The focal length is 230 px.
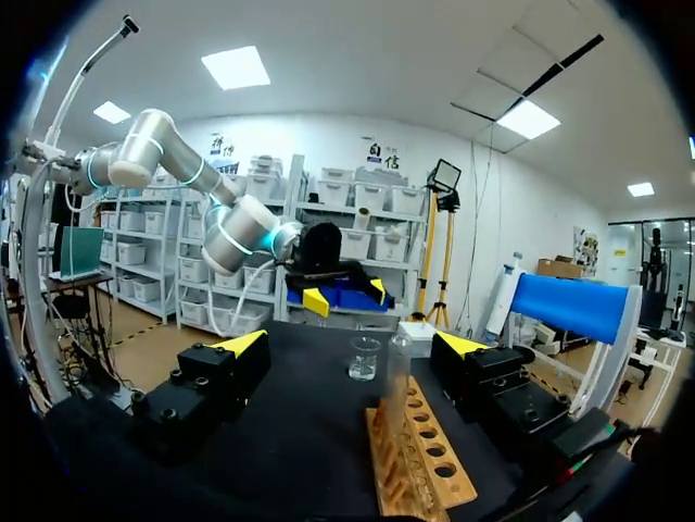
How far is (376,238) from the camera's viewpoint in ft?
6.186

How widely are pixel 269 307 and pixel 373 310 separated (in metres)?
1.038

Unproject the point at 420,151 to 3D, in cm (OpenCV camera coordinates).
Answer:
(81.1, -122.0, 242.8)

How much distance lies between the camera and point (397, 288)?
2.453m

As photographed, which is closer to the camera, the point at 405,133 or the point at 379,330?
the point at 379,330

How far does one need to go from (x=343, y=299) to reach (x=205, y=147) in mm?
2594

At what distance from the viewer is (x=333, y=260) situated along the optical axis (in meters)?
0.394

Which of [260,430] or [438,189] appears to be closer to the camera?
[260,430]

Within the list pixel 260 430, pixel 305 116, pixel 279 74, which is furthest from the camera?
pixel 305 116

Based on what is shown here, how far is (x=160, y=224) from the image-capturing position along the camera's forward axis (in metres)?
1.790

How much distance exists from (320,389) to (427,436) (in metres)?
0.251

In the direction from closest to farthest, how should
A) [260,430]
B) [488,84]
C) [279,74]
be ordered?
[260,430] < [488,84] < [279,74]

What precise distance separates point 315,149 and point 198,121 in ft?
6.211

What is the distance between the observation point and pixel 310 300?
0.286 meters

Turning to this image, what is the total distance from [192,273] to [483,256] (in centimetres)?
322.7

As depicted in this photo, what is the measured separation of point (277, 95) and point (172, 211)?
5.802ft

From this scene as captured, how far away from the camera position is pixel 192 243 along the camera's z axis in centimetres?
183.8

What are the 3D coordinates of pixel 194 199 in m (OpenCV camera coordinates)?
(-1.560, -0.551, 1.838)

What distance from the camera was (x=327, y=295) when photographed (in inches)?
71.69

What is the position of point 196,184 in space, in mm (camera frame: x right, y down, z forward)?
(-464, -210, 543)

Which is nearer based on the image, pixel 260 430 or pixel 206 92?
pixel 260 430

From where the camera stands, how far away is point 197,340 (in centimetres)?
172.0

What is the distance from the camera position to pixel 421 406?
0.238m
